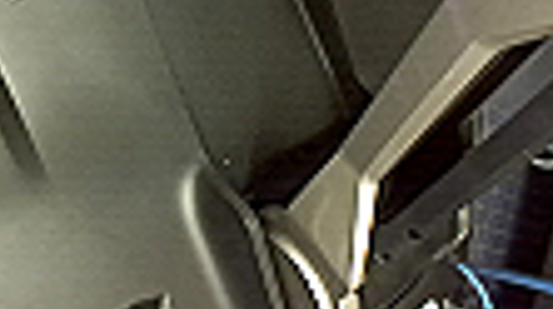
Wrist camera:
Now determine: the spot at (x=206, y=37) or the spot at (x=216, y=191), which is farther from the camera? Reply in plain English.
Probably the spot at (x=206, y=37).

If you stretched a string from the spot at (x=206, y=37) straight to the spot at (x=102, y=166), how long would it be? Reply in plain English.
About 16.5 cm, straight-line.

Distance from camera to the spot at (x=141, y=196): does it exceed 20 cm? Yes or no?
Yes

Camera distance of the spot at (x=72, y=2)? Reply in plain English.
31.6 cm.

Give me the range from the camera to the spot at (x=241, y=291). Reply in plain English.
That's 38.2 cm.

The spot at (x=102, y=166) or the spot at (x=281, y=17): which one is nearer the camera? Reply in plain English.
I'd say the spot at (x=102, y=166).

